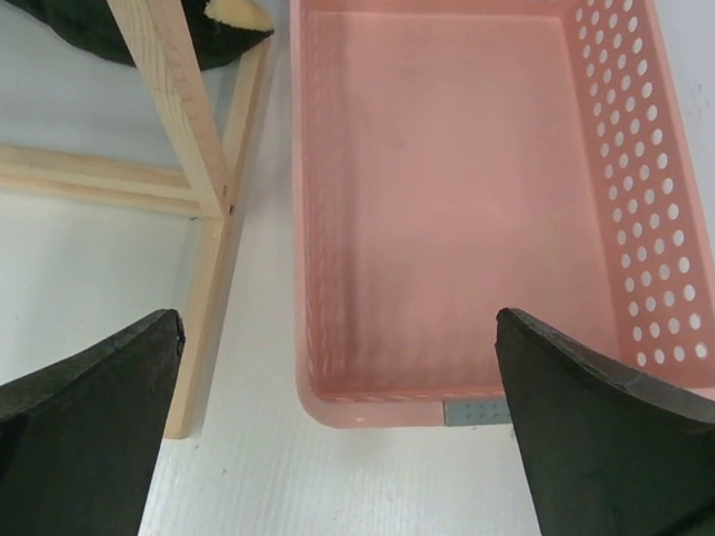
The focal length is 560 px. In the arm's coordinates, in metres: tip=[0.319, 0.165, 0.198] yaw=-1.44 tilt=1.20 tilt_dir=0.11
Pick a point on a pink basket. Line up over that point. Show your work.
Pink basket: at (494, 177)
Spot straight below the gripper: (318, 376)
Gap right in the picture ≈ 0.115 m
Gap up in the picture ≈ 0.134 m
Picture right, in the arm's axes = (cos(yaw), sin(yaw)) = (cos(-1.44), sin(-1.44)) = (0.130, -0.991)
Picture up, in the arm's axes = (-sin(yaw), cos(yaw)) = (0.991, 0.130)
Move = gap right × picture right + gap up × picture up = 0.115 × (0.130, -0.991) + 0.134 × (0.991, 0.130) = (0.148, -0.097) m
New position = tip + move = (0.319, 0.165) + (0.148, -0.097) = (0.467, 0.068) m
Distance to move = √(0.148² + (-0.097)²) = 0.177 m
Already lined up (within 0.02 m)? 0.177 ≥ 0.02, so no
